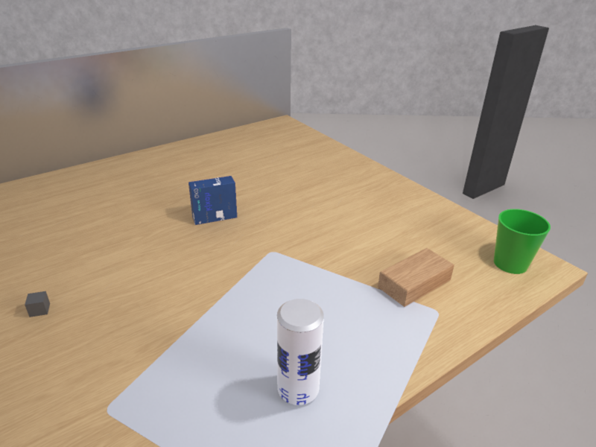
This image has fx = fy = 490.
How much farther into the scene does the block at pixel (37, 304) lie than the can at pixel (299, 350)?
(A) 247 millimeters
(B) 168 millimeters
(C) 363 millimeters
(B)
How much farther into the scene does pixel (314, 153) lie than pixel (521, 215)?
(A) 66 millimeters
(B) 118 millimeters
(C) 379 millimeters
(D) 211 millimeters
(C)
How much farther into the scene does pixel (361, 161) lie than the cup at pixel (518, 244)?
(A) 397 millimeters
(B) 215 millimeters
(A)
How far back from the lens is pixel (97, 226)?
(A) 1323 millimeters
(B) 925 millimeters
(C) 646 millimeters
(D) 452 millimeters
(B)
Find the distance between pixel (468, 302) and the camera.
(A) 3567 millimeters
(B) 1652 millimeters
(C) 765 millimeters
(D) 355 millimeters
(C)
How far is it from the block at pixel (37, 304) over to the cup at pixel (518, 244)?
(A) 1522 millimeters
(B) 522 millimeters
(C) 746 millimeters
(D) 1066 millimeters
(C)
